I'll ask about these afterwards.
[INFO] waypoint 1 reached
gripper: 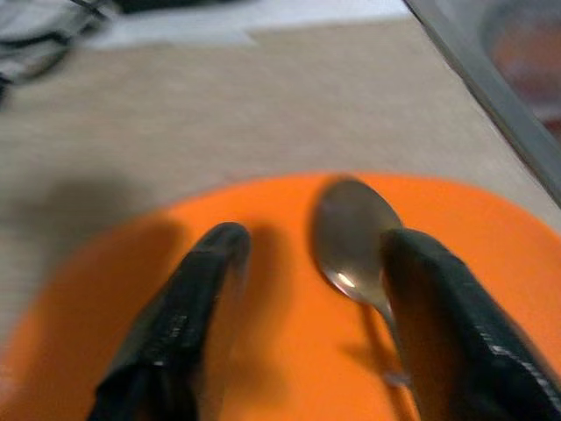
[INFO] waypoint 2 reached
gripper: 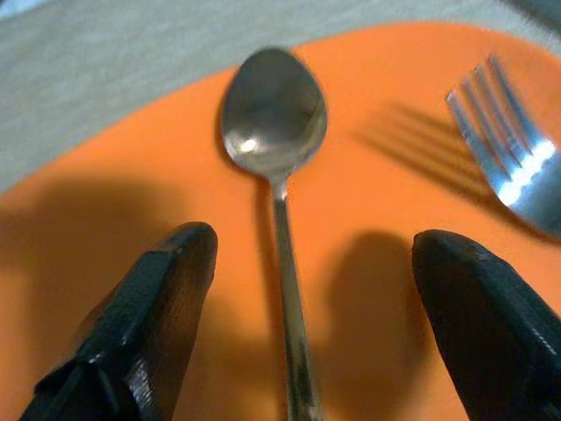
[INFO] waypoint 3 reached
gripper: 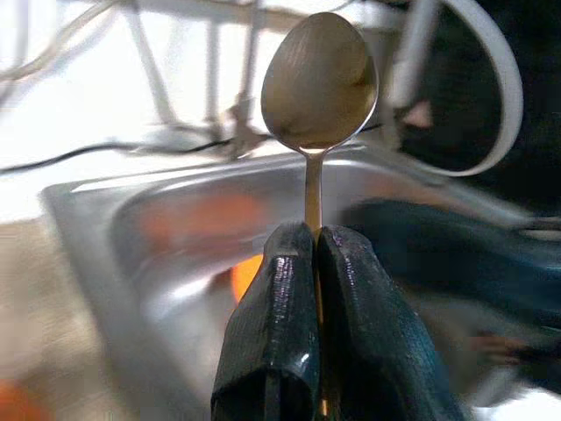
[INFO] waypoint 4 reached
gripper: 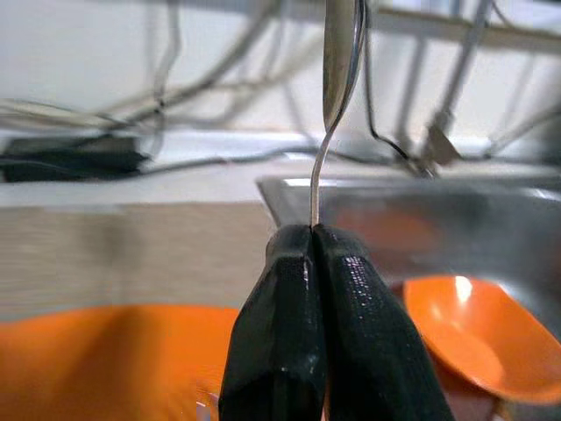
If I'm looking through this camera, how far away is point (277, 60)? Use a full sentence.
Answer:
The estimated depth of point (277, 60) from the camera is 449 mm.
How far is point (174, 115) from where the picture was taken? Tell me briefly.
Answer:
Along the camera's viewing axis, point (174, 115) is 447 mm out.
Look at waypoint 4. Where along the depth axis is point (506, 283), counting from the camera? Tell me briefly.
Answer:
The camera's distance to point (506, 283) comes out to 585 mm.
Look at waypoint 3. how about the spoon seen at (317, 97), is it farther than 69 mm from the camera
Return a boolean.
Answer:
true
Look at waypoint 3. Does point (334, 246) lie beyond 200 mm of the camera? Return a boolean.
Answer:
false
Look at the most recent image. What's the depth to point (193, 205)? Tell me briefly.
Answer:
Point (193, 205) is at a depth of 369 mm.
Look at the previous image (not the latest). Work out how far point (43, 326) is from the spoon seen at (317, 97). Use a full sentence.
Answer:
The distance from point (43, 326) to the spoon seen at (317, 97) is 227 mm.
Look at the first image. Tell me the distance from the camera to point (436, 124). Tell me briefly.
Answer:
From the lens, point (436, 124) is about 238 mm away.
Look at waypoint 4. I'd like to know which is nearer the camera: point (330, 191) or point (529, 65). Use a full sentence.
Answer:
Out of point (330, 191) and point (529, 65), closest to the camera is point (330, 191).
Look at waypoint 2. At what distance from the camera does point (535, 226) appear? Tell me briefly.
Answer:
Point (535, 226) is at a depth of 102 mm.
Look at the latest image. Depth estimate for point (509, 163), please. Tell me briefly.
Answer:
Point (509, 163) has a depth from the camera of 625 mm.
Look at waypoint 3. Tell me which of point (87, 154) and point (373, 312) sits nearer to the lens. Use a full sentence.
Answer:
For point (87, 154) versus point (373, 312), closer to the camera is point (373, 312).
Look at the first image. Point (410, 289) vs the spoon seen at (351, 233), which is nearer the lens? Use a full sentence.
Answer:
Between point (410, 289) and the spoon seen at (351, 233), the one more in the foreground is point (410, 289).
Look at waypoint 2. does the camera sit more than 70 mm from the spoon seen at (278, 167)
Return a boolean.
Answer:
true
